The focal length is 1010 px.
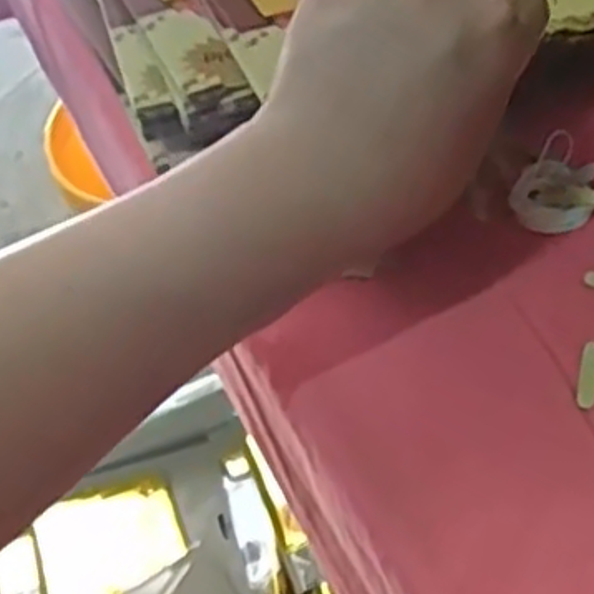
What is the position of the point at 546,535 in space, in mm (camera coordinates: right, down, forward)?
(77, 73, 302)

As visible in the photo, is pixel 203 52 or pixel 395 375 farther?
pixel 203 52

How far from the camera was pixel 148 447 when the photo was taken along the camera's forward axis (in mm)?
913

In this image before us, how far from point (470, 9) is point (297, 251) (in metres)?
0.087

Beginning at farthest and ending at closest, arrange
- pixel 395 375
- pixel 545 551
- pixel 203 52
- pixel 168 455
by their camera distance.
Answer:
1. pixel 168 455
2. pixel 203 52
3. pixel 395 375
4. pixel 545 551

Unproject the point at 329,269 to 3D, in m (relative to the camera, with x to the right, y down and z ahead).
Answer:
(0.010, -0.008, 0.311)

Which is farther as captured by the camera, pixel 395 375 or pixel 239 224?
pixel 395 375

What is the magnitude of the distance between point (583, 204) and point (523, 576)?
150mm

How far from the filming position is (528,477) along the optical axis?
12.38 inches

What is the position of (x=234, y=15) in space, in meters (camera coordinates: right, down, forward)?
(-0.022, -0.104, 0.379)

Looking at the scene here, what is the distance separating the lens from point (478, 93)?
0.300m

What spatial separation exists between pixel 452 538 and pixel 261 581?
21.33 inches

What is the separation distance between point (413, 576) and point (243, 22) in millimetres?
208

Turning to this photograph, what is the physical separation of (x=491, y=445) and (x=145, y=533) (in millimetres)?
602

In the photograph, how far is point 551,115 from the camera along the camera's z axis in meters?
0.402

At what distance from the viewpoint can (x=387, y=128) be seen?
299 mm

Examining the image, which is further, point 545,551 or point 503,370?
point 503,370

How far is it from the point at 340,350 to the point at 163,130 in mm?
105

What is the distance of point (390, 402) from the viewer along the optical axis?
1.082 feet

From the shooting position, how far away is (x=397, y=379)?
335mm

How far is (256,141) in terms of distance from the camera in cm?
30.4

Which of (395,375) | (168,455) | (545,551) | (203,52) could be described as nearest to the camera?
(545,551)

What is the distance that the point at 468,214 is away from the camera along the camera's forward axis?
37.9 cm
